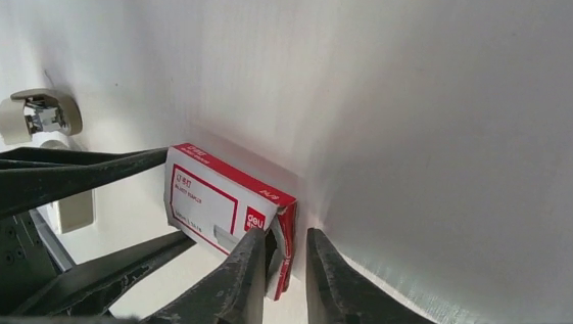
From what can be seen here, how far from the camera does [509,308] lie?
0.353 ft

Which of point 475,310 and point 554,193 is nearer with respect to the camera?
point 554,193

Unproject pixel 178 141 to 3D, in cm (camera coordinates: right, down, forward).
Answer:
(-5.1, -0.9, 21.0)

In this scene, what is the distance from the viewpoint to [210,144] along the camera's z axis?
18.9 cm

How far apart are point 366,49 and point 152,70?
0.403 feet

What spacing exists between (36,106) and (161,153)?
0.536 ft

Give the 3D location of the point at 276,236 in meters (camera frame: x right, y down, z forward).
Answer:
(-0.004, 0.026, 0.154)

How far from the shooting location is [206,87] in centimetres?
17.9

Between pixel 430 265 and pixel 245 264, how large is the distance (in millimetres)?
53

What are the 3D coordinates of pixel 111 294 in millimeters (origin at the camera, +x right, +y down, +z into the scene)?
(-72, 55, 179)

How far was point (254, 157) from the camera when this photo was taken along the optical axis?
168 mm

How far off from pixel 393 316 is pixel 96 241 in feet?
1.086

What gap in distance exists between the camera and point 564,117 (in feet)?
0.290

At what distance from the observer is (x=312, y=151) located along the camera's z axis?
0.475 ft

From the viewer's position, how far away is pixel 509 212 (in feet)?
0.334

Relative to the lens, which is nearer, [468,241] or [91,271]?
[468,241]

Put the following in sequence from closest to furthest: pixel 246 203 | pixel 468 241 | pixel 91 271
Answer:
pixel 468 241
pixel 246 203
pixel 91 271

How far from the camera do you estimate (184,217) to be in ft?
0.624

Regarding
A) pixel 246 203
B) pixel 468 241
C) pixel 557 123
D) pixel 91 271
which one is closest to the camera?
pixel 557 123

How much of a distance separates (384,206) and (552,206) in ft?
0.148

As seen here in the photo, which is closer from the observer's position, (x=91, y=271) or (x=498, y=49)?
(x=498, y=49)

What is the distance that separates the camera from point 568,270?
0.312ft

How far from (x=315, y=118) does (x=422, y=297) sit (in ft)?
0.208
